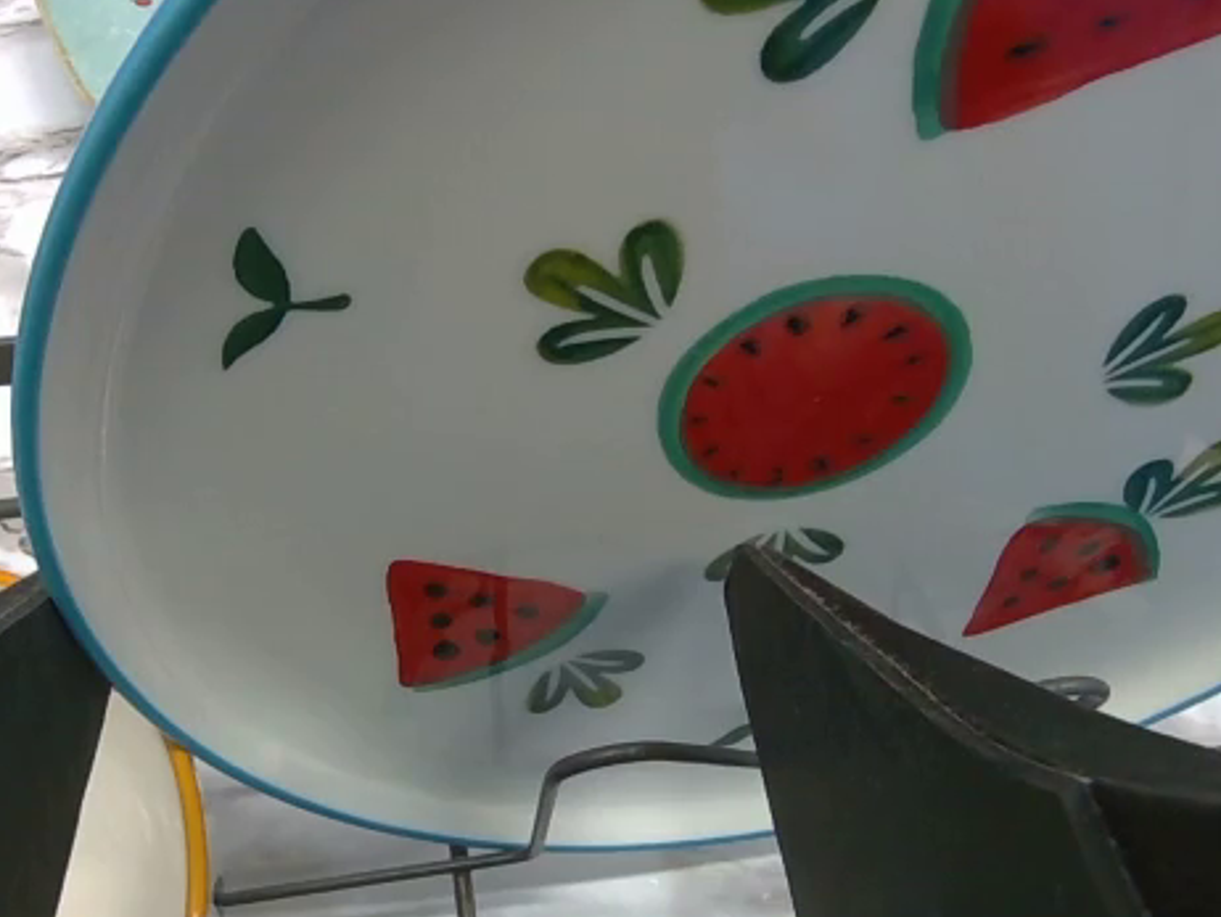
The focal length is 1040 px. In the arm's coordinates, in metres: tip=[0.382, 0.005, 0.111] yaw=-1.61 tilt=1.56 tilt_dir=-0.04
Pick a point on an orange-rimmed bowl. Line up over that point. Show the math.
Orange-rimmed bowl: at (122, 873)
Going straight down, the gripper lands at: (438, 571)
Gap right in the image ≈ -0.045 m
Gap up in the image ≈ -0.036 m
Image right, in the arm's axes = (cos(yaw), sin(yaw)) = (cos(-1.61), sin(-1.61)) = (-0.039, -0.999)
Image up, in the arm's axes = (-sin(yaw), cos(yaw)) = (0.999, -0.039)
Move = gap right × image right + gap up × image up = -0.045 × (-0.039, -0.999) + (-0.036) × (0.999, -0.039) = (-0.034, 0.046) m
New position = tip + move = (0.382, 0.005) + (-0.034, 0.046) = (0.348, 0.051) m
Length of the move = √((-0.034)² + 0.046²) = 0.057 m
Lined up already (within 0.02 m)? 0.057 ≥ 0.02, so no
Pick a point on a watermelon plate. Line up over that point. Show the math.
Watermelon plate: at (688, 299)
Going straight down, the gripper lands at: (438, 571)
Gap right in the image ≈ 0.032 m
Gap up in the image ≈ 0.013 m
Image right, in the arm's axes = (cos(yaw), sin(yaw)) = (cos(-1.61), sin(-1.61)) = (-0.039, -0.999)
Image up, in the arm's axes = (-sin(yaw), cos(yaw)) = (0.999, -0.039)
Move = gap right × image right + gap up × image up = 0.032 × (-0.039, -0.999) + 0.013 × (0.999, -0.039) = (0.012, -0.032) m
New position = tip + move = (0.382, 0.005) + (0.012, -0.032) = (0.394, -0.027) m
Length of the move = √(0.012² + (-0.032)²) = 0.034 m
Lined up already (within 0.02 m)? 0.034 ≥ 0.02, so no
